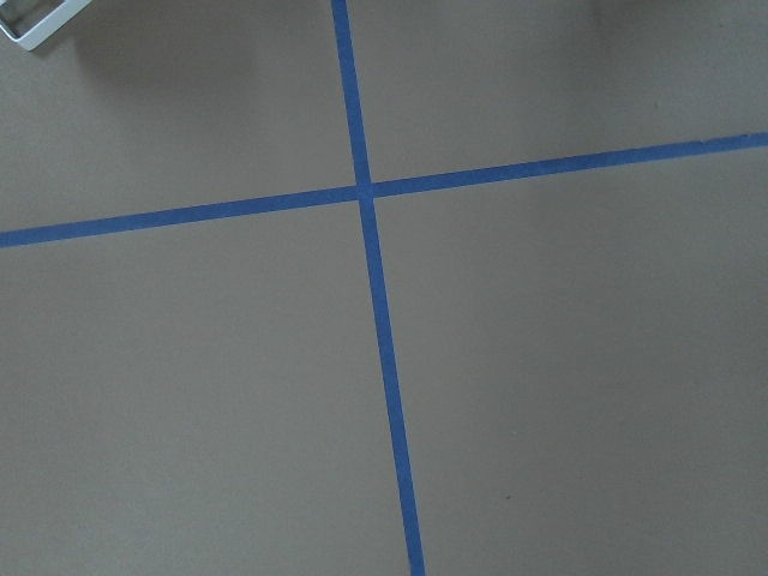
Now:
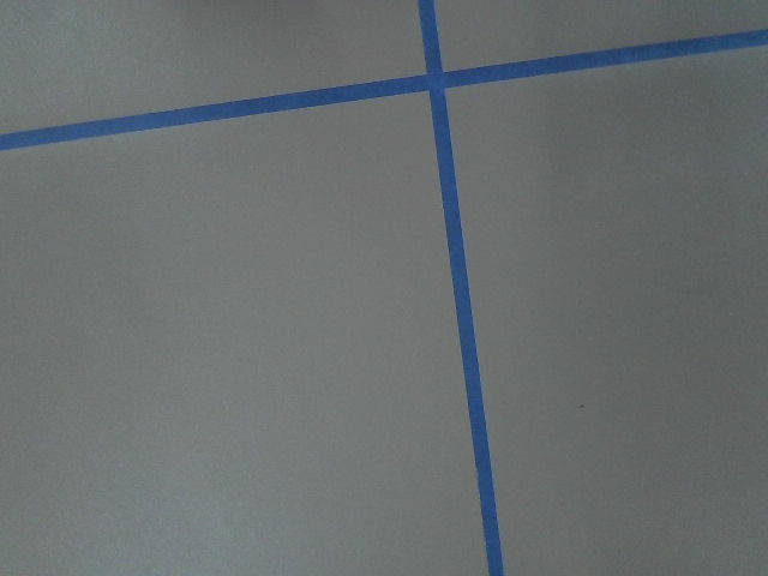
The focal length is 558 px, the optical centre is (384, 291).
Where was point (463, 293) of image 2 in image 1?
[394, 388]
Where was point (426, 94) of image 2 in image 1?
[356, 203]
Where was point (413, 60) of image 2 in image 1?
[343, 173]
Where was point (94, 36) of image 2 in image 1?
[39, 148]
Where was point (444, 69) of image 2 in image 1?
[372, 180]
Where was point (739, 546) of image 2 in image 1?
out of view
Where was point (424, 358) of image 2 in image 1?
[357, 451]
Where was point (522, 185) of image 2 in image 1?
[447, 286]
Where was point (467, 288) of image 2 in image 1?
[397, 384]
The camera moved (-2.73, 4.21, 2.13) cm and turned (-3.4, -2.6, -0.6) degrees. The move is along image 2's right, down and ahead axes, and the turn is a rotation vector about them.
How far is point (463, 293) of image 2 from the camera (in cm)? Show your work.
Same point in image 1: (394, 388)
Lens distortion: small
Without the rotation = (394, 388) rotated by (3.4, 2.6, 0.6) degrees = (418, 355)
Shift in y = 355 − 293 = 62 px
Pixels from centre = 355 − 291 = 64 px
Depth = (focal length × move down − pixels from centre × move ahead) / shift = (558 × 4.21 − 64 × 2.13) / 62 = (2349.18 − 136.32) / 62 = 2212.86 / 62 = 35.7 cm
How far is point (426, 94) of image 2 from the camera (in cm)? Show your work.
Same point in image 1: (356, 203)
Lens distortion: small
Without the rotation = (356, 203) rotated by (3.4, 2.6, 0.6) degrees = (382, 169)
Shift in y = 169 − 94 = 75 px
Pixels from centre = 169 − 291 = -122 px
Depth = (focal length × move down − pixels from centre × move ahead) / shift = (558 × 4.21 − (-122) × 2.13) / 75 = (2349.18 − (-259.86)) / 75 = 2609.04 / 75 = 34.8 cm
